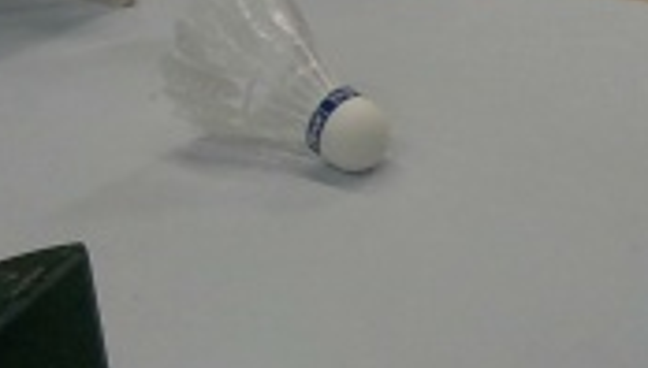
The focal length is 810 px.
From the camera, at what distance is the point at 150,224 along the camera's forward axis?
279mm

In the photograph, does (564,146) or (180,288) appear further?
(564,146)

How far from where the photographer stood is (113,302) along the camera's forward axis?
243 mm

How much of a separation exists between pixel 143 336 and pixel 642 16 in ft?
0.98

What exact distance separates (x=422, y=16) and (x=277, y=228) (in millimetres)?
198

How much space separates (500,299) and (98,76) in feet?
0.82

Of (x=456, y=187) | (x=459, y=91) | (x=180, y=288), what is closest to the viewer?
(x=180, y=288)

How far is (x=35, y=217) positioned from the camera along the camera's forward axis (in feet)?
0.96

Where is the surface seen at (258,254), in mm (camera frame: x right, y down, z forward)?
(-19, 22, 255)

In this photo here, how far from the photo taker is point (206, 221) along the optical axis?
276 millimetres

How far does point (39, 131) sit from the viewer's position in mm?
354

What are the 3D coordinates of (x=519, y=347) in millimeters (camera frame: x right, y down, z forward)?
(51, 42, 203)

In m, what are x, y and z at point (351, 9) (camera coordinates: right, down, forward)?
(0.017, -0.092, 0.447)

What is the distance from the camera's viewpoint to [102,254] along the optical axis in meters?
0.27

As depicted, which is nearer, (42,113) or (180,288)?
(180,288)

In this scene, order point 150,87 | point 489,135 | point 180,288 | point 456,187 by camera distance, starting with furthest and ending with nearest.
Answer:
point 150,87 → point 489,135 → point 456,187 → point 180,288

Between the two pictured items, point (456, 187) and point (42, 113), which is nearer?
point (456, 187)

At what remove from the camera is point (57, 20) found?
0.48m

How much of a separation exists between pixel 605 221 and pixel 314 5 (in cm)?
25.3

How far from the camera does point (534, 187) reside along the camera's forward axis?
270 mm

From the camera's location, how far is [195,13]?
0.30 metres

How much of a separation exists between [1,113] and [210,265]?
0.555ft
